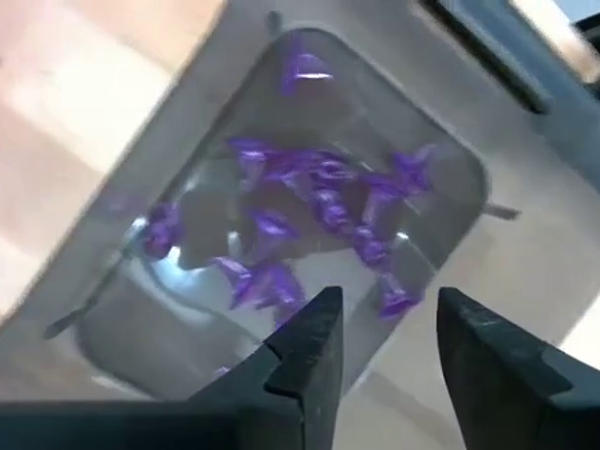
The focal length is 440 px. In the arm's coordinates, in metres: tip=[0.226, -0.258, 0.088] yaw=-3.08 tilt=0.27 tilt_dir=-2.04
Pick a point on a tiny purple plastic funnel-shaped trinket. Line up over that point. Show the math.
Tiny purple plastic funnel-shaped trinket: pixel (398, 300)
Spot straight below the gripper: (355, 257)
Error right in the picture ≈ 0.020 m
Error up in the picture ≈ -0.020 m
Picture right, in the arm's axes = (cos(yaw), sin(yaw)) = (cos(-3.08), sin(-3.08)) = (-0.998, -0.062)
Picture up, in the arm's axes = (-sin(yaw), cos(yaw)) = (0.062, -0.998)
Move = error right × picture right + error up × picture up = 0.020 × (-0.998, -0.062) + (-0.020) × (0.062, -0.998) = (-0.021, 0.019) m
New position = tip + move = (0.226, -0.258) + (-0.021, 0.019) = (0.205, -0.239) m
Length of the move = √((-0.021)² + 0.019²) = 0.028 m
Already lined up (within 0.02 m)? 0.028 ≥ 0.02, so no
